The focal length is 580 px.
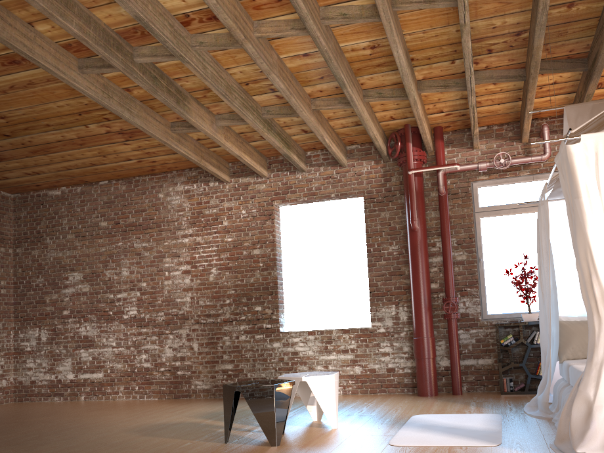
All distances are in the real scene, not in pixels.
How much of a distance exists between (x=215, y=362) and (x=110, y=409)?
1505mm

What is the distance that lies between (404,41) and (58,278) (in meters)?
6.65

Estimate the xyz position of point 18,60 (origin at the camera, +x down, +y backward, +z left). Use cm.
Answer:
(-153, -561, 263)

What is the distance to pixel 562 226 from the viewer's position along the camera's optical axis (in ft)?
19.1

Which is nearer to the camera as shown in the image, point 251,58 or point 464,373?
point 251,58

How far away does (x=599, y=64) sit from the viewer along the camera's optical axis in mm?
5380

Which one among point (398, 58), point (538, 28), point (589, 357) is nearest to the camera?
point (589, 357)

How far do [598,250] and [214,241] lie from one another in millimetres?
5786

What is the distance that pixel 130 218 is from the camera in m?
8.99

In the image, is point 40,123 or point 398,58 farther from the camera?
point 40,123

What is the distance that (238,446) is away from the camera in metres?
4.62

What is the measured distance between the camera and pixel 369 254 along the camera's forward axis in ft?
25.3

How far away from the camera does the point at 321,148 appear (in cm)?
811

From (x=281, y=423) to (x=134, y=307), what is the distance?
4.78 m

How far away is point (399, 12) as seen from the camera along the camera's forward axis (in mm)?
4993

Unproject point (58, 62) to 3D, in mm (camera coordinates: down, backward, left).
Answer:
(-1445, -5341, 2155)

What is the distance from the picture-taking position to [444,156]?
7.40 meters

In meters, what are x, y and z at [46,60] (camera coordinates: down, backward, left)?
(-1.42, -5.20, 2.20)

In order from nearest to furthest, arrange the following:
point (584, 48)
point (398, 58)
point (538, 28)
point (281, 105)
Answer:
point (538, 28) → point (398, 58) → point (584, 48) → point (281, 105)

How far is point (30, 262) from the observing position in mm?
9473

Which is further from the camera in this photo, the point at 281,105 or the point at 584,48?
the point at 281,105

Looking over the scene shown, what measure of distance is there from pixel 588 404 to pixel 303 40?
382cm

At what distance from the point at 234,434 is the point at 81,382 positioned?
15.2 feet
